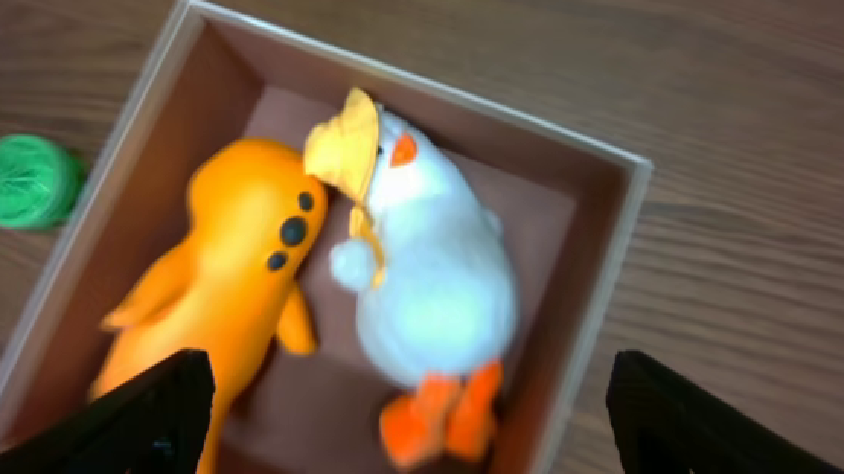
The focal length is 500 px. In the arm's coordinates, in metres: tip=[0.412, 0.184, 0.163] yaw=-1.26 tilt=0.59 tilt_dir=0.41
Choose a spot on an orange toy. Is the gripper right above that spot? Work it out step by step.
Orange toy: pixel (215, 299)
Spot straight below the gripper: (420, 325)
Error right in the picture ≈ -0.090 m
Error up in the picture ≈ 0.009 m
Picture right, in the arm's axes = (cos(yaw), sin(yaw)) = (cos(-1.26), sin(-1.26)) = (0.306, -0.952)
Picture up, in the arm's axes = (-sin(yaw), cos(yaw)) = (0.952, 0.306)
Move = error right * picture right + error up * picture up = -0.090 * (0.306, -0.952) + 0.009 * (0.952, 0.306) = (-0.019, 0.088) m
Target = tip + move = (0.412, 0.184) + (-0.019, 0.088) = (0.393, 0.272) m
Distance to move = sqrt((-0.019)^2 + 0.088^2) = 0.090 m
Lined up (within 0.02 m)? 0.090 >= 0.02, so no
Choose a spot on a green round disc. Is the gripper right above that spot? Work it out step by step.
Green round disc: pixel (26, 176)
Spot straight below the gripper: (420, 325)
Error right in the picture ≈ -0.219 m
Error up in the picture ≈ 0.073 m
Picture right, in the arm's axes = (cos(yaw), sin(yaw)) = (cos(-1.26), sin(-1.26)) = (0.306, -0.952)
Picture up, in the arm's axes = (-sin(yaw), cos(yaw)) = (0.952, 0.306)
Move = error right * picture right + error up * picture up = -0.219 * (0.306, -0.952) + 0.073 * (0.952, 0.306) = (0.002, 0.231) m
Target = tip + move = (0.412, 0.184) + (0.002, 0.231) = (0.414, 0.415) m
Distance to move = sqrt(0.002^2 + 0.231^2) = 0.231 m
Lined up (within 0.02 m)? 0.231 >= 0.02, so no
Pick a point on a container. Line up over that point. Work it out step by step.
Container: pixel (242, 78)
Spot straight below the gripper: (420, 325)
Error right in the picture ≈ -0.093 m
Error up in the picture ≈ 0.121 m
Picture right, in the arm's axes = (cos(yaw), sin(yaw)) = (cos(-1.26), sin(-1.26)) = (0.306, -0.952)
Picture up, in the arm's axes = (-sin(yaw), cos(yaw)) = (0.952, 0.306)
Move = error right * picture right + error up * picture up = -0.093 * (0.306, -0.952) + 0.121 * (0.952, 0.306) = (0.087, 0.126) m
Target = tip + move = (0.412, 0.184) + (0.087, 0.126) = (0.499, 0.310) m
Distance to move = sqrt(0.087^2 + 0.126^2) = 0.153 m
Lined up to begin with (within 0.02 m)? 0.153 >= 0.02, so no
